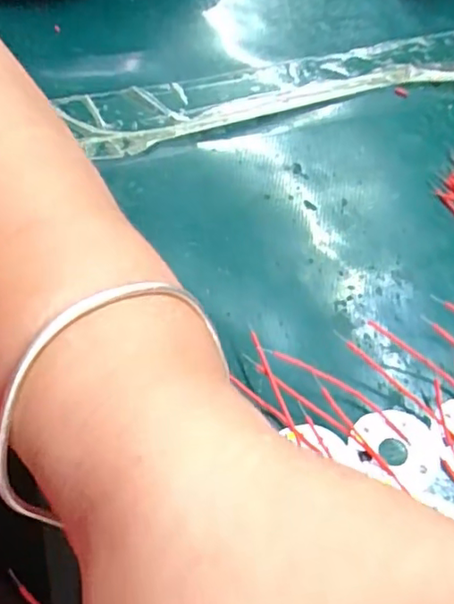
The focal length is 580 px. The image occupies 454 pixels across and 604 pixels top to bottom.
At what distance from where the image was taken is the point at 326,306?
242 mm

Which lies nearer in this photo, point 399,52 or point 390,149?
point 390,149

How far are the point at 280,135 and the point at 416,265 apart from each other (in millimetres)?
96

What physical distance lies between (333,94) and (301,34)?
0.175ft

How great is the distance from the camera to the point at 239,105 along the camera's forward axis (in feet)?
1.02

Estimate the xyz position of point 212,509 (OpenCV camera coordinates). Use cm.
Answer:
(-0.2, 3.4, 9.2)

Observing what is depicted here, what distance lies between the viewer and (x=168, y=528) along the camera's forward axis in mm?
91

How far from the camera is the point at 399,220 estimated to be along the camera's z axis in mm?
271

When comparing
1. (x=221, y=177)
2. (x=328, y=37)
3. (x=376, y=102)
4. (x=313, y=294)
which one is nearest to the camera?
(x=313, y=294)

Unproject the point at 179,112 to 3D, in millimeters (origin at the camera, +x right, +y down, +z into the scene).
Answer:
(-25, -94, 309)

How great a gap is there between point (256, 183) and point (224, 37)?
10.9 cm

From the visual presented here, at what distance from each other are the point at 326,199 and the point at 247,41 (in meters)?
0.12

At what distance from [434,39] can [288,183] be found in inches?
5.32

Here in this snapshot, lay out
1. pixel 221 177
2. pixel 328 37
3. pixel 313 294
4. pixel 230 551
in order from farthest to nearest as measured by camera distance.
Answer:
pixel 328 37 > pixel 221 177 > pixel 313 294 > pixel 230 551

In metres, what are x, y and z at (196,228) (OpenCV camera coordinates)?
(-0.014, -0.031, 0.257)

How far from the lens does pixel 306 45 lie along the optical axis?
0.34 meters

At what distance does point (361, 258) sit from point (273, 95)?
110 mm

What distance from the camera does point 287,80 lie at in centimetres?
32.3

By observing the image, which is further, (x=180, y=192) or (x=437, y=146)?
(x=437, y=146)

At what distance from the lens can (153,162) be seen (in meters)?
0.28

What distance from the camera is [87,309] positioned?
0.13 m

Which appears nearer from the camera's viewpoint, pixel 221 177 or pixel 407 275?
pixel 407 275

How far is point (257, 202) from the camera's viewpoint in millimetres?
271
